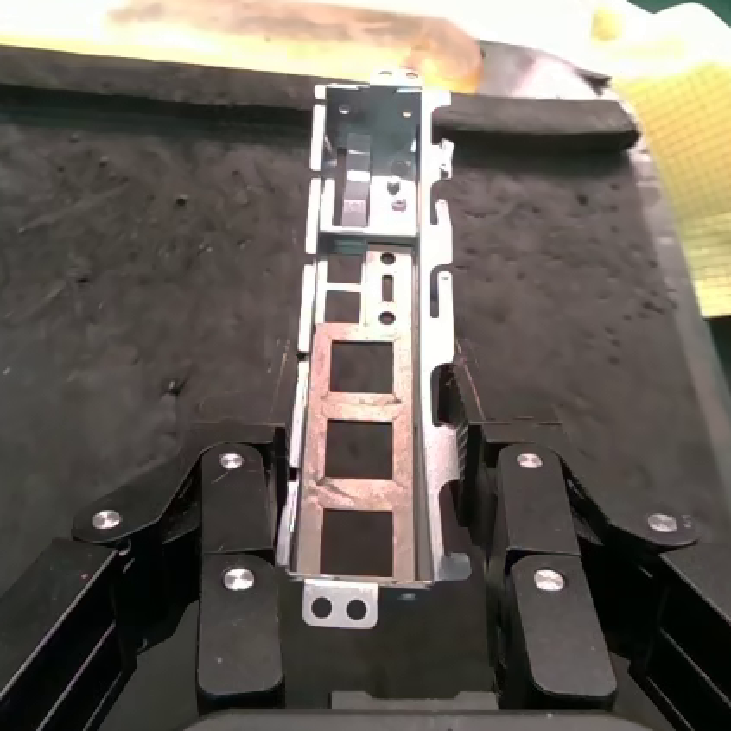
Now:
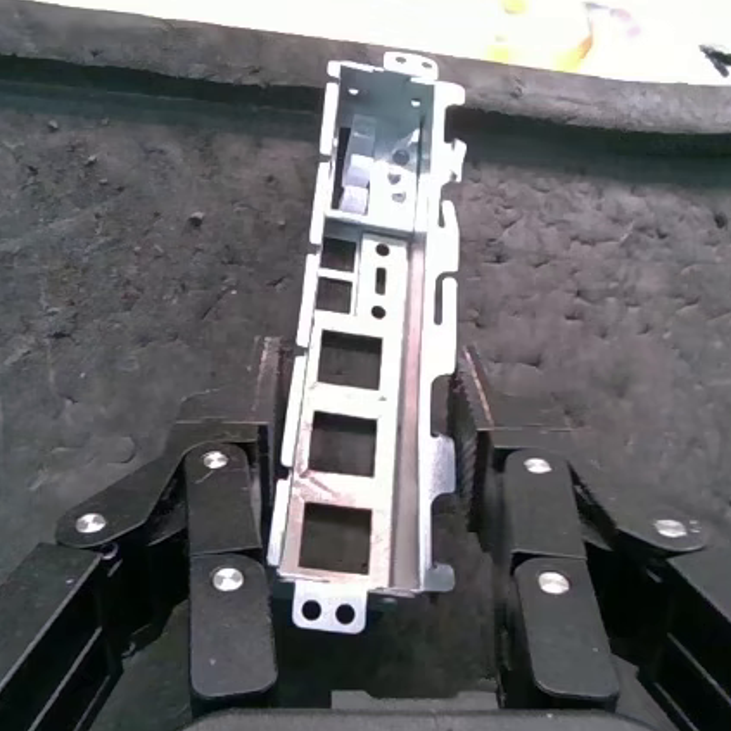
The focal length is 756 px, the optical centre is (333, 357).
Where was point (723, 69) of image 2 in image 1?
[597, 89]
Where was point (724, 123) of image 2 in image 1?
[583, 126]
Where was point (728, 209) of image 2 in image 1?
[588, 191]
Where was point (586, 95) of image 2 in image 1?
[472, 109]
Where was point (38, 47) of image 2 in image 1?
[61, 82]
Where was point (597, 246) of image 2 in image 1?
[485, 217]
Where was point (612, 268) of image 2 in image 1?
[496, 233]
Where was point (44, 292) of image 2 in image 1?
[71, 251]
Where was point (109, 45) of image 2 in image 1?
[115, 80]
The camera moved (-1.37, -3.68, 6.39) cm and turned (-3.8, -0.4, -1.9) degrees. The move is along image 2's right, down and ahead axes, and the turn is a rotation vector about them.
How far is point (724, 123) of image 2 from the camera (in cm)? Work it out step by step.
Same point in image 1: (583, 126)
Lens distortion: small
Without the rotation = (583, 126) rotated by (3.8, 0.4, 1.9) degrees = (603, 78)
Shift in x = 603 − 724 = -121 px
Pixels from centre = 603 − 333 = 270 px
Depth = (focal length × move right − pixels from centre × move ahead) ÷ shift = (756 × (-1.37) − 270 × 6.39) ÷ (-121) = (-1035.72 − 1725.3) ÷ (-121) = -2761.02 ÷ (-121) = 22.8 cm
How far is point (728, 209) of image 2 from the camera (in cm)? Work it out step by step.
Same point in image 1: (588, 191)
Lens distortion: small
Without the rotation = (588, 191) rotated by (3.8, 0.4, 1.9) degrees = (605, 146)
Shift in x = 605 − 728 = -123 px
Pixels from centre = 605 − 333 = 272 px
Depth = (focal length × move right − pixels from centre × move ahead) ÷ shift = (756 × (-1.37) − 272 × 6.39) ÷ (-123) = (-1035.72 − 1738.08) ÷ (-123) = -2773.8 ÷ (-123) = 22.6 cm
